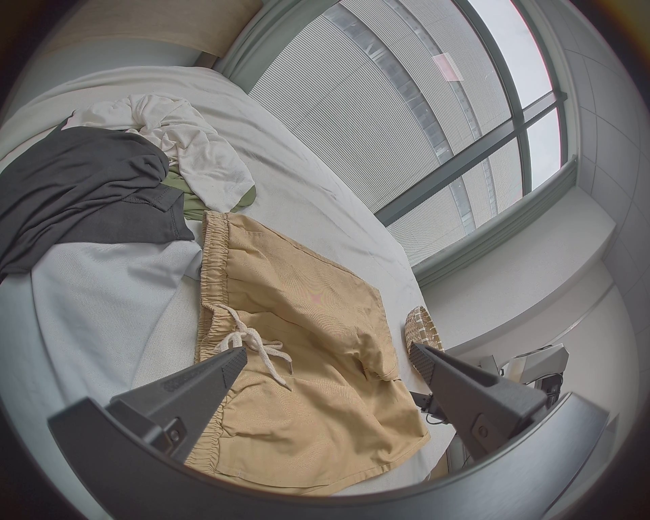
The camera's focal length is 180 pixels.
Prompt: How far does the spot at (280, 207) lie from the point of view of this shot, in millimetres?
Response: 377 mm

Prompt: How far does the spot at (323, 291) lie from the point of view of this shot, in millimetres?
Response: 324 mm

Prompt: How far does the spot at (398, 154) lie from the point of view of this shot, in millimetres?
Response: 1093 mm

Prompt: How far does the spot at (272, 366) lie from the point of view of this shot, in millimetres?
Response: 167 mm

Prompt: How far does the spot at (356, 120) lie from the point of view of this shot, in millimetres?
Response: 931 mm

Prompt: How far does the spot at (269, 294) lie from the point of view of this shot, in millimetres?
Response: 188 mm

